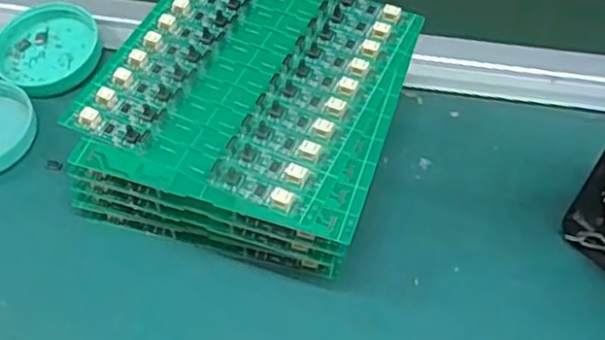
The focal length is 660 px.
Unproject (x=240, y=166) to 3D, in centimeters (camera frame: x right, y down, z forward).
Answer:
(-2.8, -0.2, 29.3)

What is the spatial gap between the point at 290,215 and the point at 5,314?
0.149 metres

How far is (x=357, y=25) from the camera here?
34.5 centimetres

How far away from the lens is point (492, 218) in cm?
34.5

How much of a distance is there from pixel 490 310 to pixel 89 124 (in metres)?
0.209

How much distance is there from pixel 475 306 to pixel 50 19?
308 millimetres

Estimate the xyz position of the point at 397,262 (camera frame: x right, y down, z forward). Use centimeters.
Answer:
(4.7, 4.6, 33.2)

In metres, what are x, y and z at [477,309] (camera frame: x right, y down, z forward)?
(0.082, 0.065, 0.319)

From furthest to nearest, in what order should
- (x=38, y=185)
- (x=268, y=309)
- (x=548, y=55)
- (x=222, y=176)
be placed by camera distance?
(x=548, y=55)
(x=38, y=185)
(x=268, y=309)
(x=222, y=176)

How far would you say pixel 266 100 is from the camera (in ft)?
1.026

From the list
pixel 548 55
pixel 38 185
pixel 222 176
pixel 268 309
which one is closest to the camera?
pixel 222 176

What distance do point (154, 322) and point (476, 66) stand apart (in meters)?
0.244

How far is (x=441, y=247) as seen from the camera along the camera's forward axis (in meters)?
0.336

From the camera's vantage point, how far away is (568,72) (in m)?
0.404

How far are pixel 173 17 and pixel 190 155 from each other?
0.294ft

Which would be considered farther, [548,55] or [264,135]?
[548,55]

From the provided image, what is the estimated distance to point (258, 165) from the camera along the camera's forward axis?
29.5 cm

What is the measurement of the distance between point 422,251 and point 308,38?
12.1cm

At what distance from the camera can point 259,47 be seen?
0.338 metres

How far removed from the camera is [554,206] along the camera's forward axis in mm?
350

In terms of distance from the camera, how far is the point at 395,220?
343 millimetres

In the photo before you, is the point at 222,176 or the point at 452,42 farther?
the point at 452,42

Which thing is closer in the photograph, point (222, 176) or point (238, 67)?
point (222, 176)
